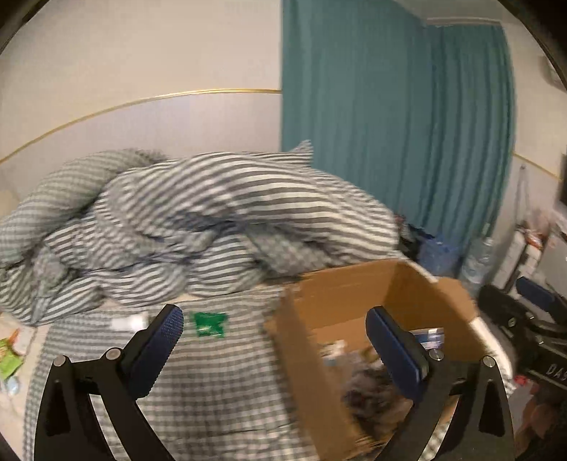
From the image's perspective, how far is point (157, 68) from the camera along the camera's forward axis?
84.7 centimetres

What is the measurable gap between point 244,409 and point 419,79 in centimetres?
251.6

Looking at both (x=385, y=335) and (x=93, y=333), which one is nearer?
(x=385, y=335)

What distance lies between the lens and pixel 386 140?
1.674m

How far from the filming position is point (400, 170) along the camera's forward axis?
1874 mm

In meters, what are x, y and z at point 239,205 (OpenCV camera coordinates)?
(-0.080, -0.047, 0.405)

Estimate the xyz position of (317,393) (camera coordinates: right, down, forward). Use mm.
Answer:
(43, 192, 211)

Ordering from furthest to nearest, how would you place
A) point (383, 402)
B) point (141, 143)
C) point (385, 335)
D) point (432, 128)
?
point (432, 128), point (141, 143), point (383, 402), point (385, 335)

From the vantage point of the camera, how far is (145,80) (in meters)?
0.852

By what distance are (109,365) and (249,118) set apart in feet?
4.406

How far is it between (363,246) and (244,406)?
35.0cm

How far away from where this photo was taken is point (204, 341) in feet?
1.303

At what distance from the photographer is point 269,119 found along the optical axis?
48.34 inches

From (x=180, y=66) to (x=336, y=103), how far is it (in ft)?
3.444

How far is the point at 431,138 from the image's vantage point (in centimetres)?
178.8

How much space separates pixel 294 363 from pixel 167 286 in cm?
35.6

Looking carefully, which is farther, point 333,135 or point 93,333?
point 333,135

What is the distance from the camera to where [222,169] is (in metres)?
0.384

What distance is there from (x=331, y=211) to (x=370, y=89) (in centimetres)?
160.4

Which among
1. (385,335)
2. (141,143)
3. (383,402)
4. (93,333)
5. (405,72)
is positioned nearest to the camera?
(385,335)

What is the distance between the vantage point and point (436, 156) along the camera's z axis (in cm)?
182.8

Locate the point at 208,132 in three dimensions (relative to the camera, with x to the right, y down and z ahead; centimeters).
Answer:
(-42.0, -56.2, 113.9)
